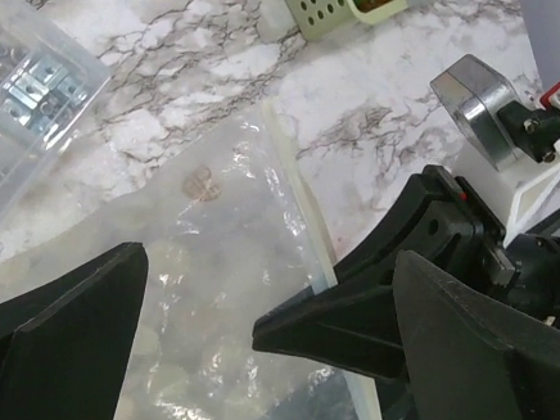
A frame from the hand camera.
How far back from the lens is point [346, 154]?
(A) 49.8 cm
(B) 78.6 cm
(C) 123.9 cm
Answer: A
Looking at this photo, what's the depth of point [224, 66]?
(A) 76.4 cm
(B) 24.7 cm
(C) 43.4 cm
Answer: C
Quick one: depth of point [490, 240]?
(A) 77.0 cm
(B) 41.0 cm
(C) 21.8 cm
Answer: C
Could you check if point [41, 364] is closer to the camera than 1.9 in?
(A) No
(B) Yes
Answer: A
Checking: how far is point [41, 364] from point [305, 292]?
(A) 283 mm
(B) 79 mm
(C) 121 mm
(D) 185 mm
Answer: D
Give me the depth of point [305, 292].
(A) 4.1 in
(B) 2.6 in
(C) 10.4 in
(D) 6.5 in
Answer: C
